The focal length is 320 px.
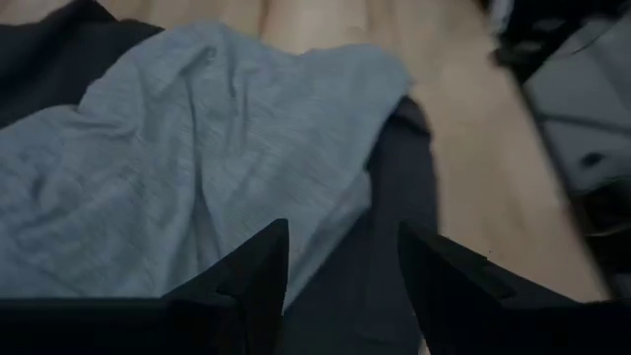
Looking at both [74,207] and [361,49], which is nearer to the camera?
[74,207]

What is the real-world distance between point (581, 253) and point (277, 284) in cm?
33.2

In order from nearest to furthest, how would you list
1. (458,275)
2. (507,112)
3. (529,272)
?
(458,275), (529,272), (507,112)

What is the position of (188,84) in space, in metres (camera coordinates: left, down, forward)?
(0.085, -0.063, 0.209)

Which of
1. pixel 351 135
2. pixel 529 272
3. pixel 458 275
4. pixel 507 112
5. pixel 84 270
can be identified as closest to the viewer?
pixel 458 275

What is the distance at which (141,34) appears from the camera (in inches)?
9.49

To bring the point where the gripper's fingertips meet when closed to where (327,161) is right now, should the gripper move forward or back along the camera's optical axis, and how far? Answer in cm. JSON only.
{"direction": "forward", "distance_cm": 8.0}

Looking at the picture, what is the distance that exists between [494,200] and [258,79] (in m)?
0.25

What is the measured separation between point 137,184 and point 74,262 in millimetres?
47

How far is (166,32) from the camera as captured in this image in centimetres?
23.1

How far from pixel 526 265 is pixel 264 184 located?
24.4 cm

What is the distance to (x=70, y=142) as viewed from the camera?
0.582ft

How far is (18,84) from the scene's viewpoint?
20.2 cm

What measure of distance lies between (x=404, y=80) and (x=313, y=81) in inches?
2.63

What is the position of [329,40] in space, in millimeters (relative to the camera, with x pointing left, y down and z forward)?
(-15, -174, 397)

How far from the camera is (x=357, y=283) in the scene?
18.6cm

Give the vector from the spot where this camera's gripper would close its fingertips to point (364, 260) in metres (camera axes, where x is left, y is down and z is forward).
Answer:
(-0.018, 0.029, 0.082)

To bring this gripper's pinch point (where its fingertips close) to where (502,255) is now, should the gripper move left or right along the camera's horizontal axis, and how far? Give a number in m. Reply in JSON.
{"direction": "right", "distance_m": 0.151}

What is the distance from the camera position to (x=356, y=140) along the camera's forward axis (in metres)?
0.20

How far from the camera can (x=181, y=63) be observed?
0.21 metres

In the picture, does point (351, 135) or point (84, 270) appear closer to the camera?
point (84, 270)

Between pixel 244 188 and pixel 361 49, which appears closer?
pixel 244 188

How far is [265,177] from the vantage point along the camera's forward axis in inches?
7.07

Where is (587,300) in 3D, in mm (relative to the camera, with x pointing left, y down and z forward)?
(-229, 102, 269)

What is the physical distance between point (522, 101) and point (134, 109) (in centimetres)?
43.1

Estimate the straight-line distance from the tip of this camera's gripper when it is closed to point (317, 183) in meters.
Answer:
0.08

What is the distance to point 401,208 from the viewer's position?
0.681 feet
